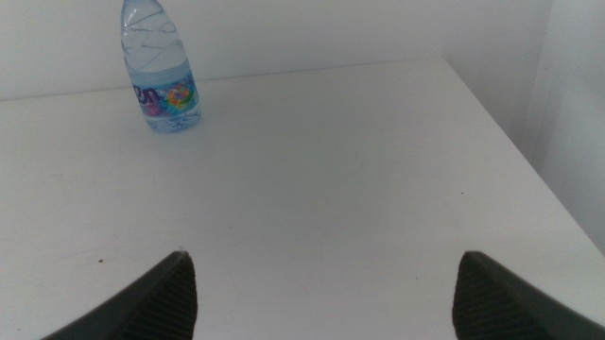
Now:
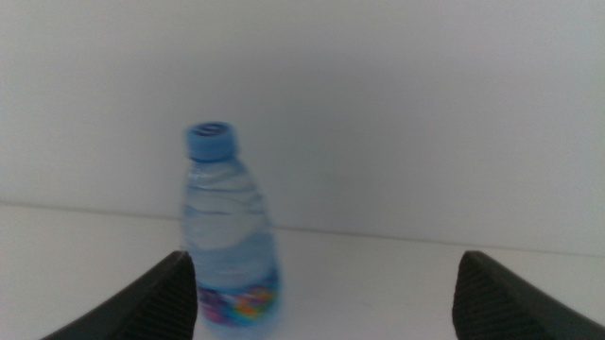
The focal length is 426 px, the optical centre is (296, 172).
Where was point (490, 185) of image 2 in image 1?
[328, 17]
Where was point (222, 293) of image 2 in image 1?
[158, 89]
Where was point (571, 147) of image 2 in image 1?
out of view
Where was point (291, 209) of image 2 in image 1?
[198, 61]
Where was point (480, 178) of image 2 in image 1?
[320, 12]
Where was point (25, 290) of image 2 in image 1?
[6, 136]
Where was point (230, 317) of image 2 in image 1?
[164, 108]
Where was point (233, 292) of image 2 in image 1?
[162, 87]
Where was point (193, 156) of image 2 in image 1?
out of view
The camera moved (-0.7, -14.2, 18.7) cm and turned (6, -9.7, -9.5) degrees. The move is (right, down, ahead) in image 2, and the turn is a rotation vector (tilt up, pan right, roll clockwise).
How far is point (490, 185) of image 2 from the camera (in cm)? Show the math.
Match in image 1: (328, 17)
Lens distortion: small
With the camera's turn undone = (328, 17) rotated by (-6, 9.7, 9.5) degrees = (422, 75)
Parallax in y = 75 - 185 = -110 px
Pixels from centre = 75 - 172 = -97 px
Depth = (focal length * move down - pixels from centre * move ahead) / parallax = (426 * (-14.2) - (-97) * 18.7) / (-110) = (-6049.2 - (-1813.9)) / (-110) = -4235.3 / (-110) = 38.5 cm
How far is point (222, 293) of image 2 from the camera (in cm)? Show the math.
Match in image 1: (158, 89)
Lens distortion: small
With the camera's turn undone = (158, 89) rotated by (-6, 9.7, 9.5) degrees = (247, 122)
Parallax in y = 122 - 293 = -171 px
Pixels from centre = 122 - 172 = -50 px
Depth = (focal length * move down - pixels from centre * move ahead) / parallax = (426 * (-14.2) - (-50) * 18.7) / (-171) = (-6049.2 - (-935)) / (-171) = -5114.2 / (-171) = 29.9 cm
